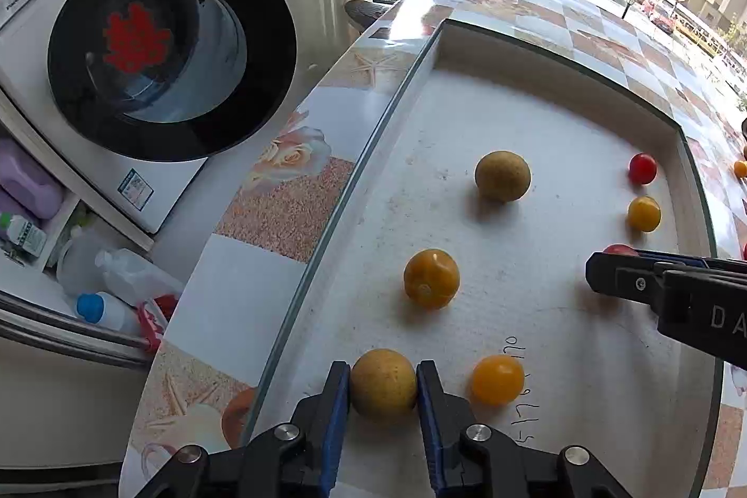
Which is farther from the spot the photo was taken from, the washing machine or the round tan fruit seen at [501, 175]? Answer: The washing machine.
